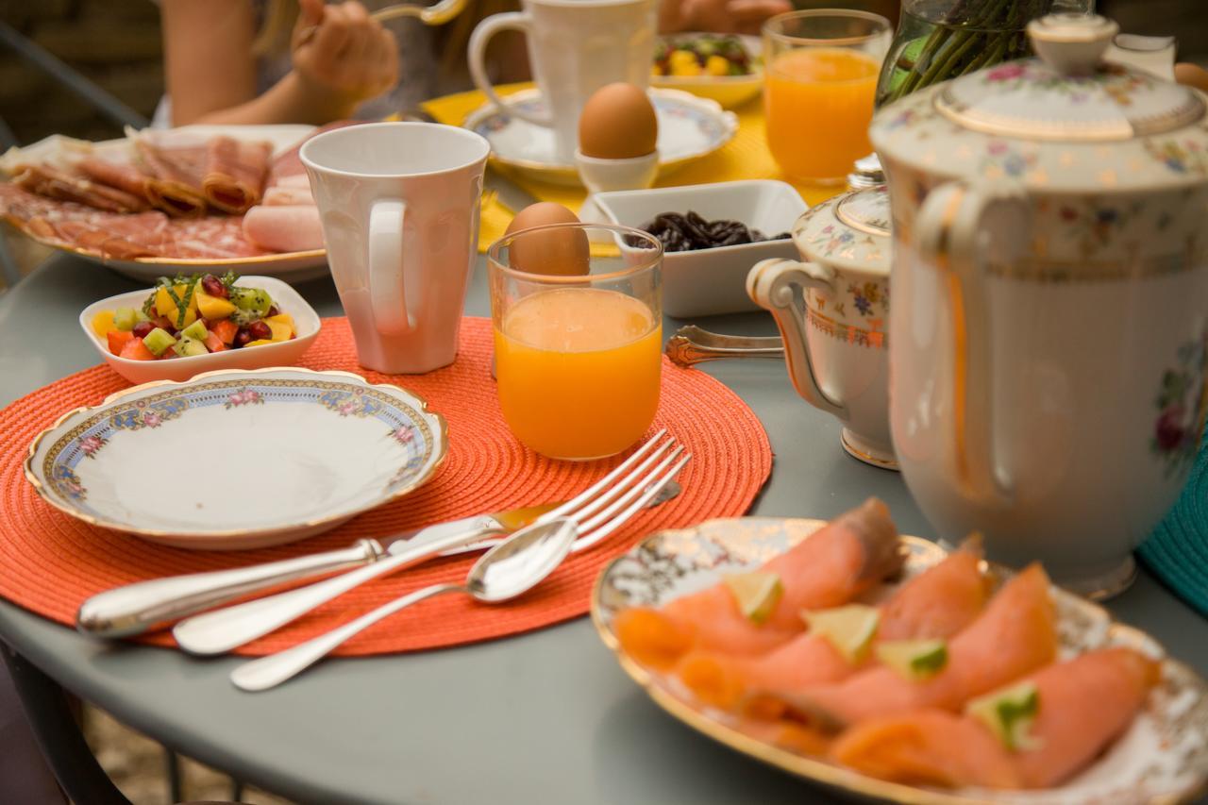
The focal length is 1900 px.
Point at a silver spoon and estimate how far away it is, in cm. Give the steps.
Pixel: (479, 584)
Endpoints: (236, 683), (577, 533)
Apparent size = sqrt((577 - 236)**2 + (683 - 533)**2) = 373 px
Actual size ~ 12.9 cm
Depth = focal length * actual size / apparent size = 1900 * 12.9 / 373 = 65.7 cm
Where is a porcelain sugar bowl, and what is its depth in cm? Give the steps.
Pixel: (838, 315)
Endpoints: (827, 202), (855, 456)
Apparent size = sqrt((855 - 827)**2 + (456 - 202)**2) = 256 px
Actual size ~ 9.7 cm
Depth = focal length * actual size / apparent size = 1900 * 9.7 / 256 = 72.0 cm
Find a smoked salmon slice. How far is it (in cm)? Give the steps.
Pixel: (981, 757)
Endpoints: (838, 762), (1155, 682)
Apparent size = sqrt((1155 - 838)**2 + (762 - 682)**2) = 327 px
Actual size ~ 9.2 cm
Depth = focal length * actual size / apparent size = 1900 * 9.2 / 327 = 53.5 cm
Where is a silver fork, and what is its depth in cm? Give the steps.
Pixel: (581, 512)
Endpoints: (179, 644), (690, 459)
Apparent size = sqrt((690 - 179)**2 + (644 - 459)**2) = 543 px
Actual size ~ 19.3 cm
Depth = focal length * actual size / apparent size = 1900 * 19.3 / 543 = 67.5 cm
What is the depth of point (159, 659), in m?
0.63
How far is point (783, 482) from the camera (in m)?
0.74
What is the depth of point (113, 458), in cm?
72.4
